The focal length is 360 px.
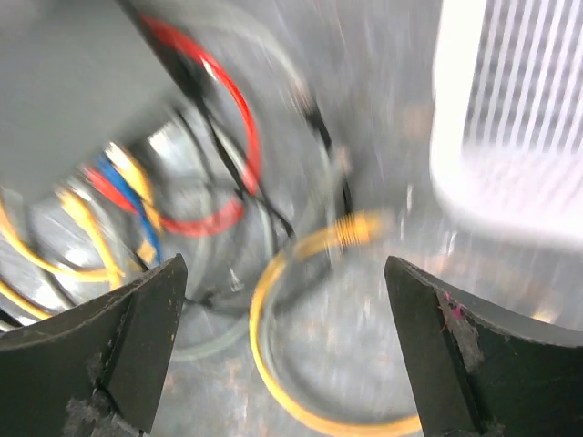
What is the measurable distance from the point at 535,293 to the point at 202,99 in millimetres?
307

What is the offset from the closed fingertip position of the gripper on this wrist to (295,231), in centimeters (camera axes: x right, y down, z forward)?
(0.7, -1.1, 14.5)

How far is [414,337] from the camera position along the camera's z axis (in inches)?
4.66

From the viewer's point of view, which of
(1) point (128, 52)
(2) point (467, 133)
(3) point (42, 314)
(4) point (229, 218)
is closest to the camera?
(1) point (128, 52)

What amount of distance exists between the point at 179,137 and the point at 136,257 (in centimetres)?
11.2

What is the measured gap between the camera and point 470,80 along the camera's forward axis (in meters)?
0.253

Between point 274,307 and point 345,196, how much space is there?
0.114 metres

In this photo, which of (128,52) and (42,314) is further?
(42,314)

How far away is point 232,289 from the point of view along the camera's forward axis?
1.020 ft

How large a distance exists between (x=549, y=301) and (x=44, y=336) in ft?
1.104

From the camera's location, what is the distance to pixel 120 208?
30.0 cm

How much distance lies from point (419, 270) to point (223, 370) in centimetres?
25.8

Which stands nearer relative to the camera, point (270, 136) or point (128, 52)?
point (128, 52)

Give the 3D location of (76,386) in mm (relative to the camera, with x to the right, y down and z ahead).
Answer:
(-45, 35, 74)

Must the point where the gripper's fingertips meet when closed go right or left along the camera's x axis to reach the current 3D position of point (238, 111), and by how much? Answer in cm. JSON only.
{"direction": "left", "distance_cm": 3.9}

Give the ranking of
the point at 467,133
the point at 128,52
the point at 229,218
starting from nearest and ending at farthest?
the point at 128,52, the point at 467,133, the point at 229,218

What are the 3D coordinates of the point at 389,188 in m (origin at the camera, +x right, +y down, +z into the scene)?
(0.078, -0.025, 0.279)

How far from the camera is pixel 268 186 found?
0.949 ft

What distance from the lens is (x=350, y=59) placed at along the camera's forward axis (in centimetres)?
26.4

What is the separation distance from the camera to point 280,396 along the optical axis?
1.073 feet

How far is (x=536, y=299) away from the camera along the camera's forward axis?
0.284m

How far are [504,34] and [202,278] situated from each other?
0.297 metres

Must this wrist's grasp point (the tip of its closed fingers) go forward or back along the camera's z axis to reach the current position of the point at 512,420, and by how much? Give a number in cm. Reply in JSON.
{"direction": "back", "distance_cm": 8.0}

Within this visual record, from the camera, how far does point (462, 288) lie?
0.289 meters

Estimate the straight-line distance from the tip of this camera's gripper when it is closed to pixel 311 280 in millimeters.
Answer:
157

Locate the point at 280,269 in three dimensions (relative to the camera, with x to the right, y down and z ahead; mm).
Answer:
(-8, 42, 302)

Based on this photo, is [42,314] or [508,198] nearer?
[508,198]
